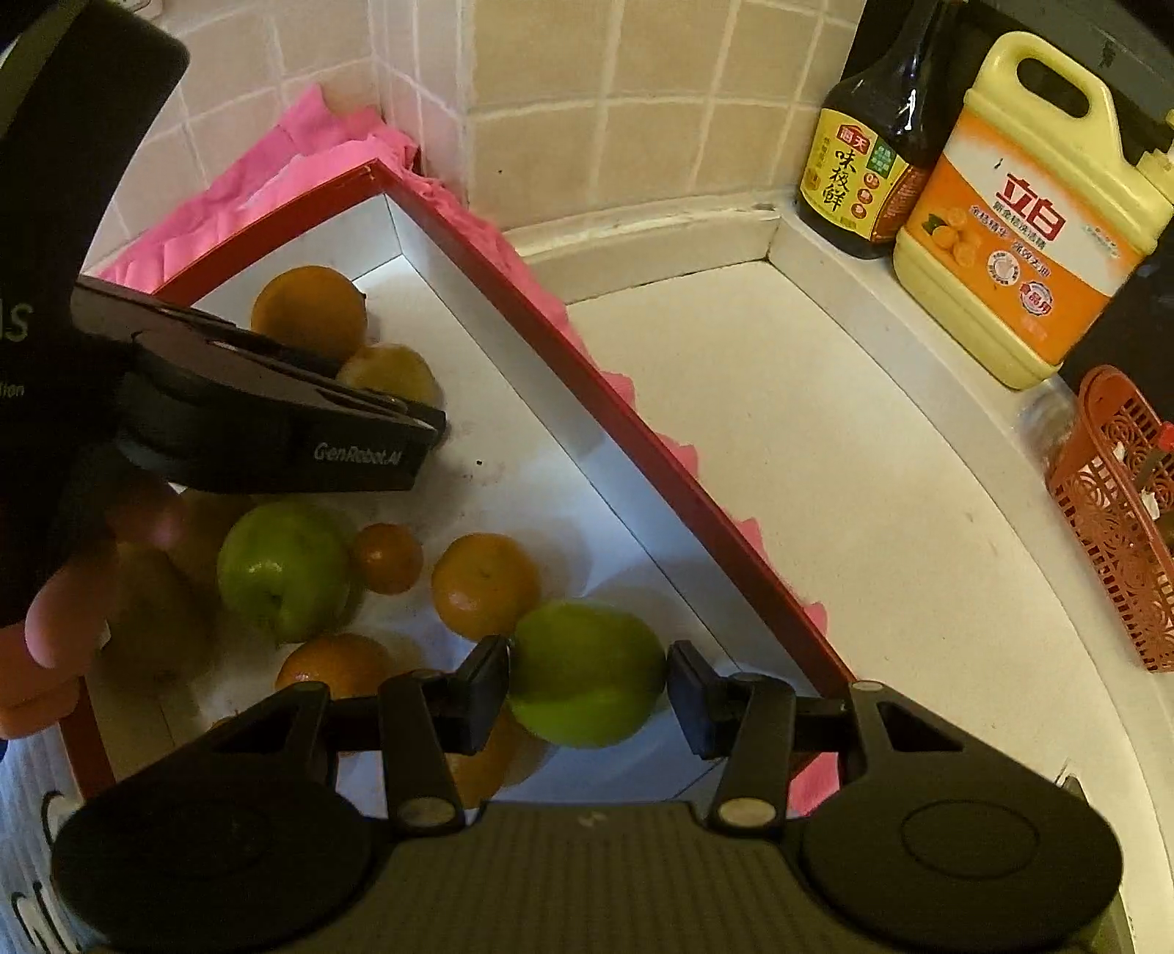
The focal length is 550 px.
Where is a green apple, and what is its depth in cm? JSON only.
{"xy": [585, 664], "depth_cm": 12.5}
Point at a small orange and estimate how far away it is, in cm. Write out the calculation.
Position in the image: (486, 584)
Opposite edges: (446, 626), (519, 546)
Size in the image = √((519 - 446)² + (626 - 546)²) = 108 px
Real size ≈ 3.6 cm
Distance = focal length × real size / size in the image = 550 × 3.6 / 108 = 18.3 cm
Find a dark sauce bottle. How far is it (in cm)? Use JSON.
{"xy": [882, 130], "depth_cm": 24.8}
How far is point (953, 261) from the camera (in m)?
0.269
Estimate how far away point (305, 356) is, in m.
0.185
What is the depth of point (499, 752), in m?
0.154
